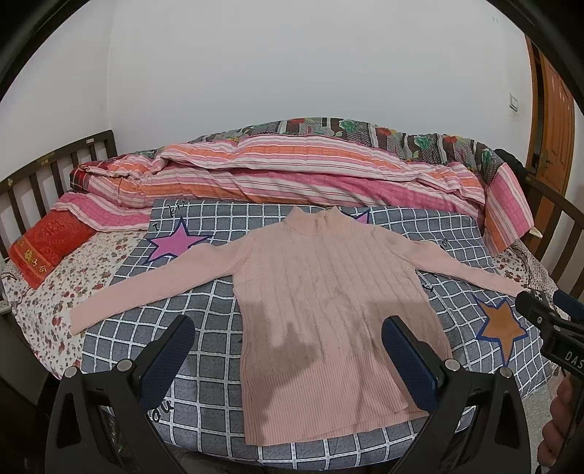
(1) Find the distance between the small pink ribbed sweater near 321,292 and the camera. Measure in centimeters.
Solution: approx. 38.2 cm
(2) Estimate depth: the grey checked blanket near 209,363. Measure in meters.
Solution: approx. 0.275 m
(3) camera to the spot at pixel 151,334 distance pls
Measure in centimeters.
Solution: approx. 29.3 cm
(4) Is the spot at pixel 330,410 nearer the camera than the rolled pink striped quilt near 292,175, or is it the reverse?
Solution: the spot at pixel 330,410
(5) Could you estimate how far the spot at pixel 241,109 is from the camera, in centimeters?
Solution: approx. 70.5 cm
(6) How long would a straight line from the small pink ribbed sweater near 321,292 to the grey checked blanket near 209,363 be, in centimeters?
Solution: approx. 21.8 cm
